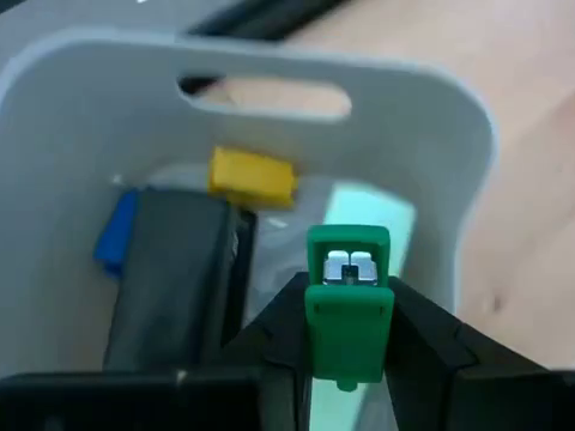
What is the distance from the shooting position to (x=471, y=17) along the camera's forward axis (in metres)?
0.208

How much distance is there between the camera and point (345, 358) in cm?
8.3

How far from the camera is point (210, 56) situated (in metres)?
0.113

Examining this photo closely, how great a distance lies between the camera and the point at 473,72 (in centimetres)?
19.9

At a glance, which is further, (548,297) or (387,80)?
(548,297)

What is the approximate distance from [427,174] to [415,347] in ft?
0.256

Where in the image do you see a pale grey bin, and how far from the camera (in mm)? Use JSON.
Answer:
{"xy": [465, 156], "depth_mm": 116}

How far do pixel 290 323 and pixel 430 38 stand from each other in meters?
0.190

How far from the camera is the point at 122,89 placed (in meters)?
0.130

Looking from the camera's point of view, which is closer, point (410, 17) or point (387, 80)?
point (387, 80)

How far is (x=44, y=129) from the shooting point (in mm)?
124

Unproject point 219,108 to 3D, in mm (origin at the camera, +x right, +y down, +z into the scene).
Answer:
(-24, -39, 141)

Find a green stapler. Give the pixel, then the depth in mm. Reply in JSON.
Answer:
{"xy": [347, 287], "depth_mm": 75}

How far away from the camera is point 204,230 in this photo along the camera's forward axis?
0.400 ft

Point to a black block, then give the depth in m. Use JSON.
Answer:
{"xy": [170, 275], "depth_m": 0.119}

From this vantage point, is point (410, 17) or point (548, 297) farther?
point (410, 17)

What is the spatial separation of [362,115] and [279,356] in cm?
9.2

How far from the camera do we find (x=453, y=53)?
0.664 feet

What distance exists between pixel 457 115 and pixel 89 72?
11.1cm

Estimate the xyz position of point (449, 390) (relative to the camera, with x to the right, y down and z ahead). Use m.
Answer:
(0.026, 0.028, 0.060)
